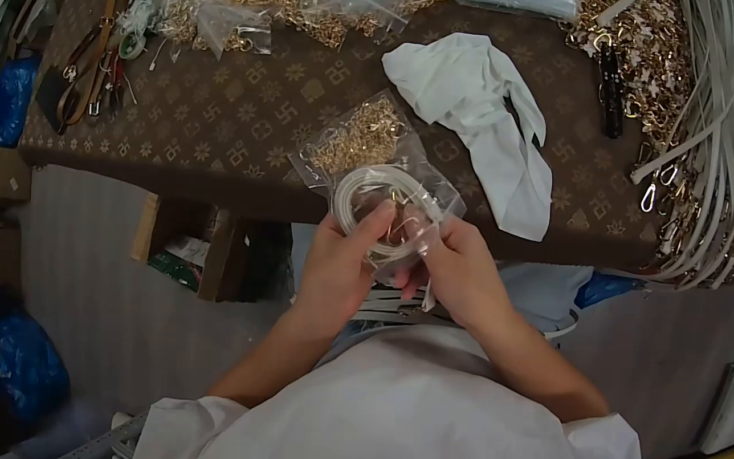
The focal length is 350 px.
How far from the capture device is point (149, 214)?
99.0cm

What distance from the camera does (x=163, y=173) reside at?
0.380 m

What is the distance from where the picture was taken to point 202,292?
950mm

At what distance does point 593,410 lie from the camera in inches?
9.60

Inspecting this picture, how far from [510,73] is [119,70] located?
0.516 m

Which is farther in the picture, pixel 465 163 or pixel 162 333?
pixel 162 333

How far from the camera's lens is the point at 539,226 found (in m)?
0.302

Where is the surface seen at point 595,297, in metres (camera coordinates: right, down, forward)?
(0.739, 0.231, 0.941)

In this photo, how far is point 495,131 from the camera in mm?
300

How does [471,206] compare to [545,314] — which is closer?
[471,206]

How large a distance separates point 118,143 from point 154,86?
0.094 meters

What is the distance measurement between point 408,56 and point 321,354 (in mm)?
282

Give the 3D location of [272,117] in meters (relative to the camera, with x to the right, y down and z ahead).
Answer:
(-0.099, -0.117, 0.345)

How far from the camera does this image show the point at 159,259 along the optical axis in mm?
998

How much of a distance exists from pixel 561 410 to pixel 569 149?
241mm

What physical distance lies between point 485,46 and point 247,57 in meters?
0.261

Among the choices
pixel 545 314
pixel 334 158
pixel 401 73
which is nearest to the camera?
pixel 401 73

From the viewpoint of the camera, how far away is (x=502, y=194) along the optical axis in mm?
301

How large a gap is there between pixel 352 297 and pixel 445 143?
164 millimetres

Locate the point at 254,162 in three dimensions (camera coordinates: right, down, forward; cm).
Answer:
(-11.6, -6.9, 34.6)

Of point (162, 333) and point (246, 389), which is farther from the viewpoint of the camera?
point (162, 333)

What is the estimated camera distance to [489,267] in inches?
9.87

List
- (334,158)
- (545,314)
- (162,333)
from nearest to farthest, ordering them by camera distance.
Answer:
(334,158), (545,314), (162,333)
